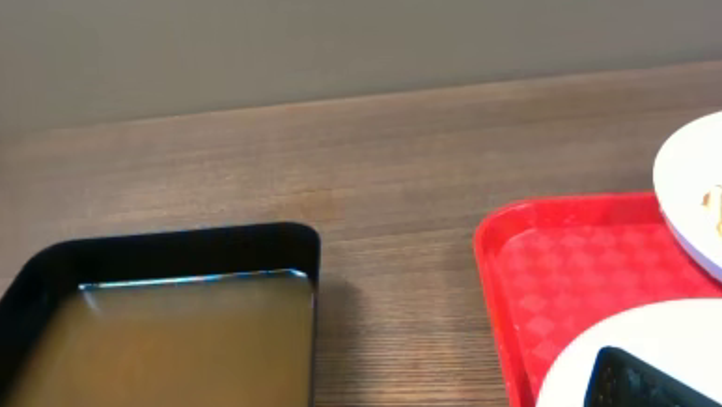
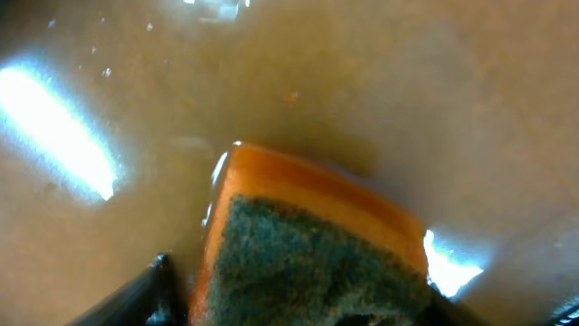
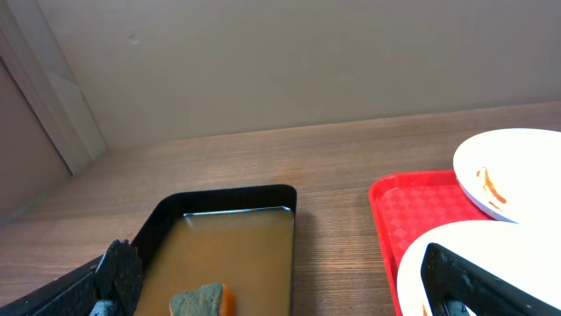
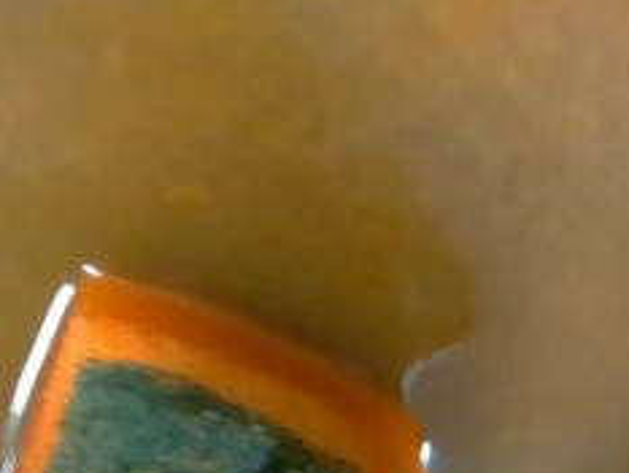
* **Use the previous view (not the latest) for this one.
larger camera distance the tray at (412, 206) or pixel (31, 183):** Pixel (31, 183).
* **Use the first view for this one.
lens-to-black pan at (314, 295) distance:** 339 millimetres.
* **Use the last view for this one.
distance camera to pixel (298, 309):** 133 millimetres.
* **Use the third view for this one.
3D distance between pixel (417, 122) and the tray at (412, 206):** 260 millimetres.
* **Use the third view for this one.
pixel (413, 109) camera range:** 580 millimetres.
